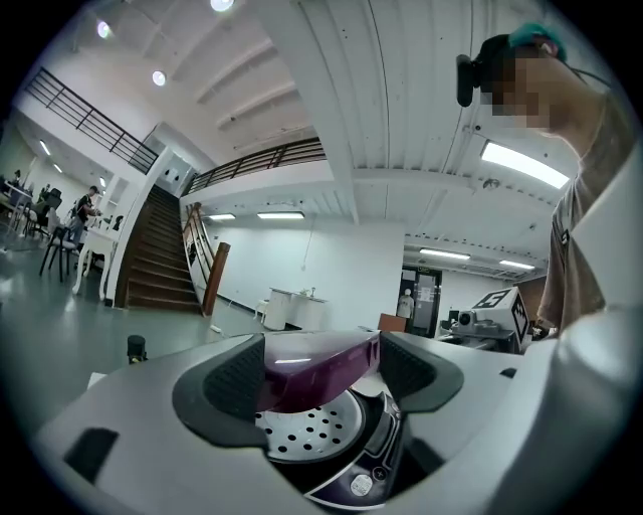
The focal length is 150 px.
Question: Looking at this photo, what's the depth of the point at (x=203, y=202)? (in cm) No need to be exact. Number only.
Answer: 335

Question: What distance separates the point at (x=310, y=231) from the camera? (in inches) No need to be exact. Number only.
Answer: 135

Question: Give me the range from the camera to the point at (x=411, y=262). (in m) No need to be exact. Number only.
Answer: 4.21

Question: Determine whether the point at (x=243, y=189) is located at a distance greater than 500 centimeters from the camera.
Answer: nope

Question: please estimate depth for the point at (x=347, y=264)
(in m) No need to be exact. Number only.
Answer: 2.98

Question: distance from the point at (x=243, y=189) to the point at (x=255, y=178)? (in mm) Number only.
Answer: 326

